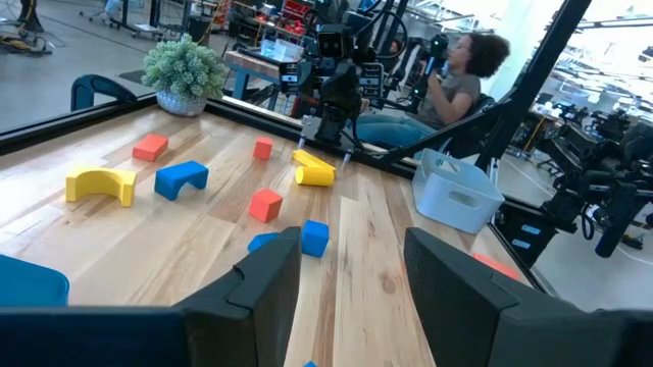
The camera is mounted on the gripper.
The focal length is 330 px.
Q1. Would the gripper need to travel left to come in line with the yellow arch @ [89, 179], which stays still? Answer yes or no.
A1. Yes.

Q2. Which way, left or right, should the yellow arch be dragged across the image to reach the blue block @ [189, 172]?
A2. Right.

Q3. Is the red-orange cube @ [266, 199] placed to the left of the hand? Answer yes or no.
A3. Yes.

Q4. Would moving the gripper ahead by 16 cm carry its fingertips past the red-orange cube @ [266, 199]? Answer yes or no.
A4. No.

